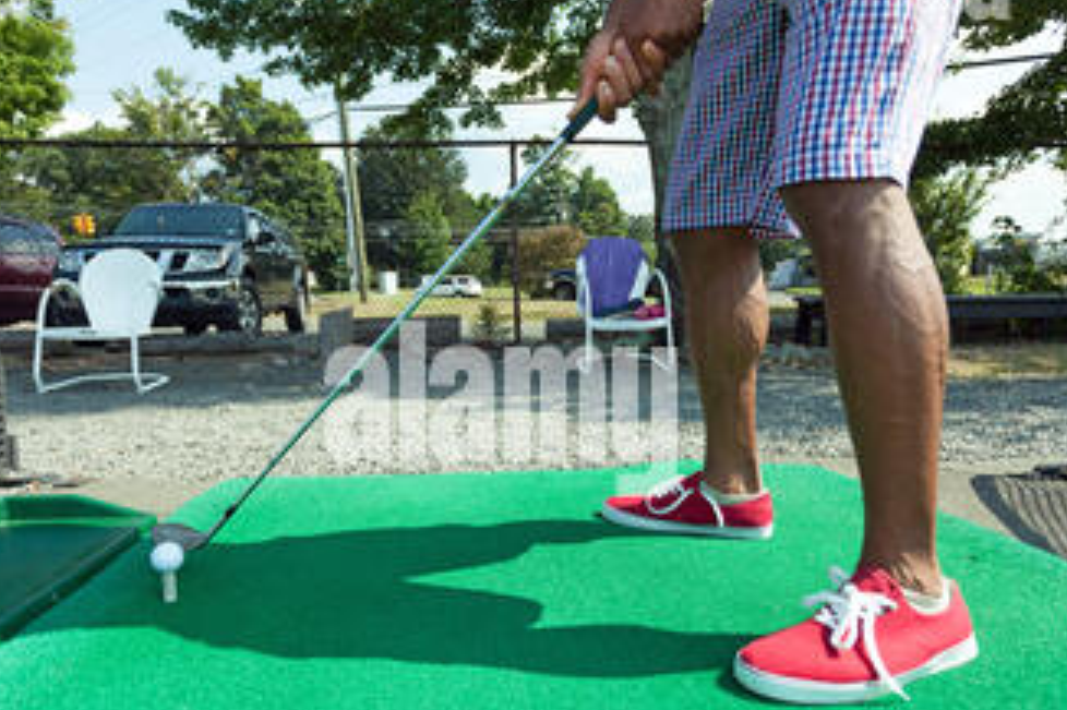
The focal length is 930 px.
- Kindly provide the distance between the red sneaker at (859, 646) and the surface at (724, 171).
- Approximately 70.4 cm.
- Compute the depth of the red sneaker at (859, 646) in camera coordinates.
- It's 95.9 cm away.
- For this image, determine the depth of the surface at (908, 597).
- Its depth is about 100.5 cm.
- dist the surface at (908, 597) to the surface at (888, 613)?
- My estimate is 3.6 cm.
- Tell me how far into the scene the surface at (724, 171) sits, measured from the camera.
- I'd estimate 132.7 cm.
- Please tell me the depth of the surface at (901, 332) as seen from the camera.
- Depth: 98.0 cm.
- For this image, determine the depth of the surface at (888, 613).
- It's 98.8 cm away.
